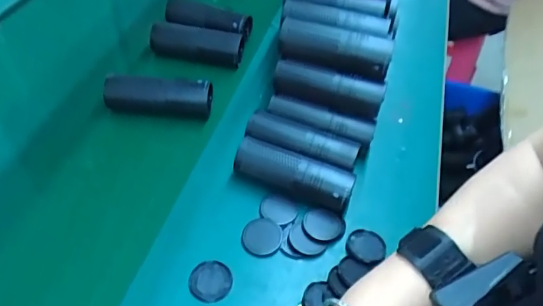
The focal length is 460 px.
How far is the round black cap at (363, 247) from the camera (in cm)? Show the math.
Endpoints: (345, 247), (386, 247)
True span ≈ 5.1 cm
Span in pixels = 386 − 345 = 41 px
Depth = focal length × true span / span in pixels = 460 × 5.1 / 41 = 57.2 cm
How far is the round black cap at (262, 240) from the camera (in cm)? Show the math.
Endpoints: (241, 237), (282, 237)
True span ≈ 5.2 cm
Span in pixels = 282 − 241 = 41 px
Depth = focal length × true span / span in pixels = 460 × 5.2 / 41 = 58.3 cm
